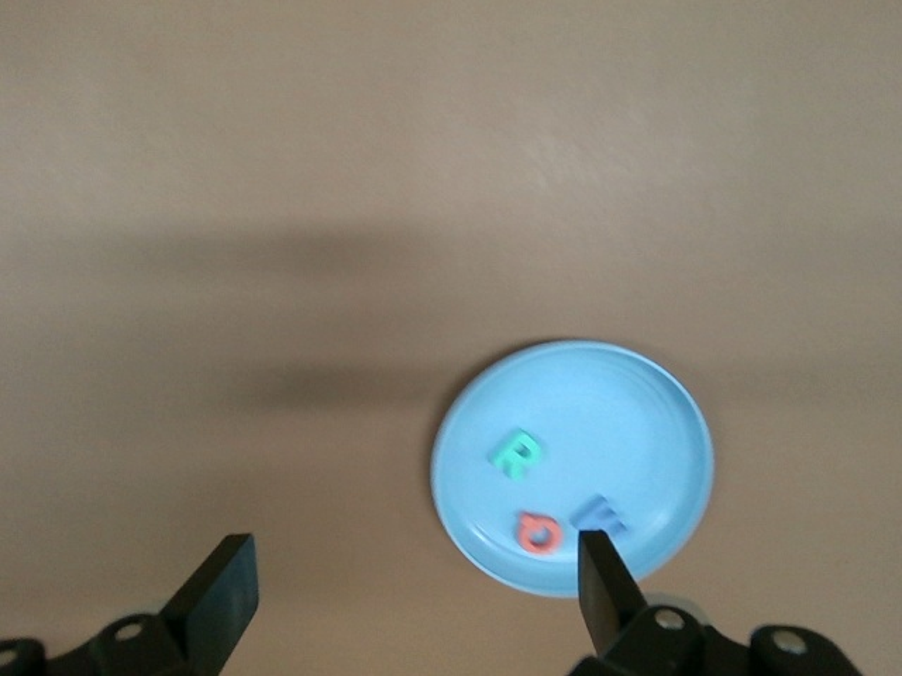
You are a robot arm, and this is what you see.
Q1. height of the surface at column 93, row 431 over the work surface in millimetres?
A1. Its height is 0 millimeters.

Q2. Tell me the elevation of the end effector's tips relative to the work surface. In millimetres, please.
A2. The drop is 226 millimeters.

